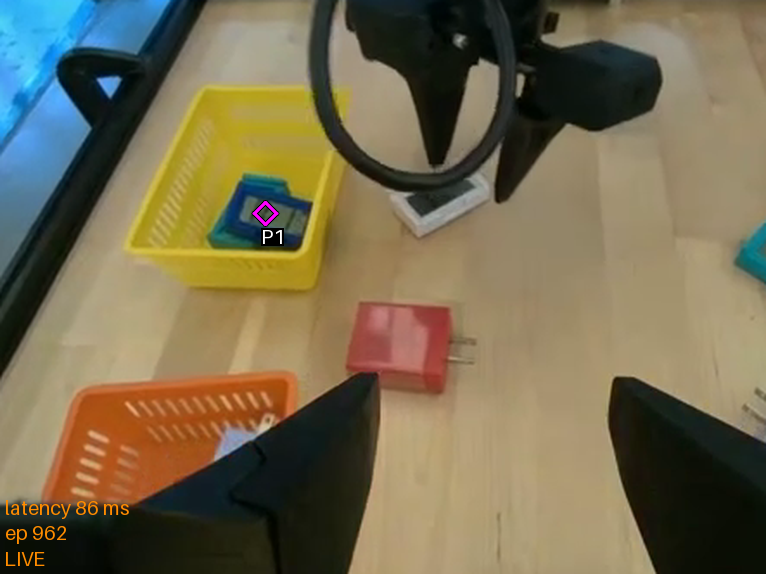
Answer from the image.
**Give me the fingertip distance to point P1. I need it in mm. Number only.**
313

